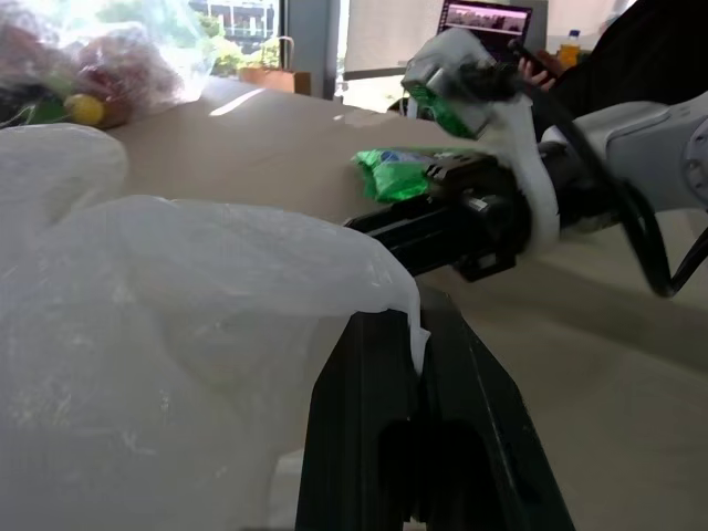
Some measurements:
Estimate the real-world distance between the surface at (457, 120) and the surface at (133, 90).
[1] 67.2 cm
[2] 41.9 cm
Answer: [2]
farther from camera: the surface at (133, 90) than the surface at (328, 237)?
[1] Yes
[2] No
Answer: [1]
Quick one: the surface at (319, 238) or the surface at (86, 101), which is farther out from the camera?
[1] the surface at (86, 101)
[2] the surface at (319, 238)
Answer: [1]
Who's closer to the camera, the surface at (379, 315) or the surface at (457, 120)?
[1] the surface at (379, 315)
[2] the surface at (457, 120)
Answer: [1]
